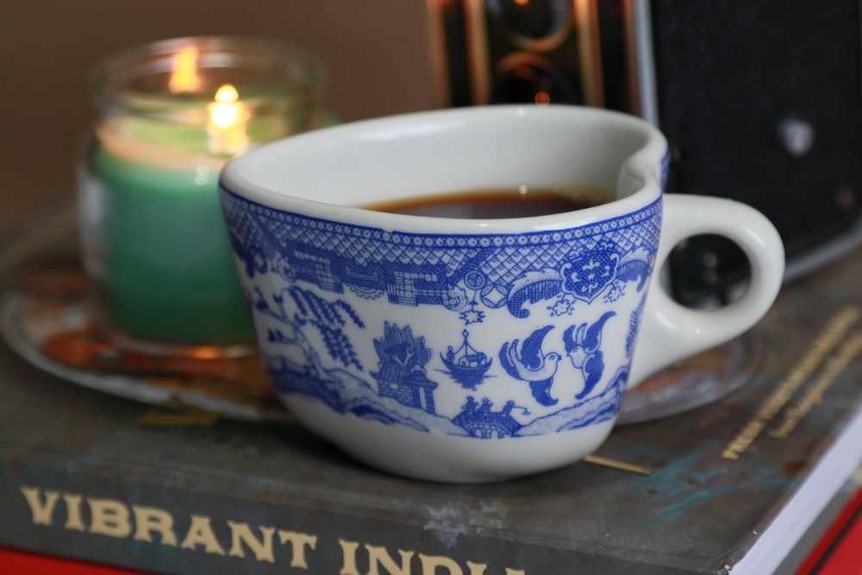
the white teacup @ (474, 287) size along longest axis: 10.8 centimeters
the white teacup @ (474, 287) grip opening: 7.5 centimeters
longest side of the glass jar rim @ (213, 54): 5.9 centimeters
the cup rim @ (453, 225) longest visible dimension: 9.0 centimeters
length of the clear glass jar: 7.7 centimeters
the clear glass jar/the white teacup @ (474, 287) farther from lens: The clear glass jar
